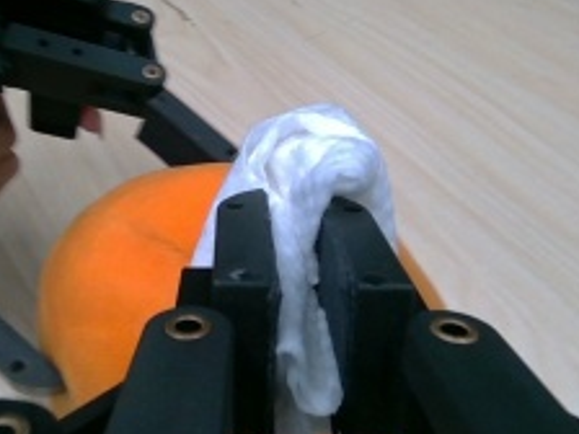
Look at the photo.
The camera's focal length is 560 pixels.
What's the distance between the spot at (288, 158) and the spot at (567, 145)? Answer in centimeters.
The distance is about 29.3 cm.
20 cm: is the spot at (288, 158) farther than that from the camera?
no
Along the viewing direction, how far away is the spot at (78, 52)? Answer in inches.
Roughly 6.4 in from the viewpoint.
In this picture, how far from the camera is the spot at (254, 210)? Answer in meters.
I'd say 0.091 m.
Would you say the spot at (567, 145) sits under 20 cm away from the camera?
no
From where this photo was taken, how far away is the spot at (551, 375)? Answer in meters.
0.245 m or so.
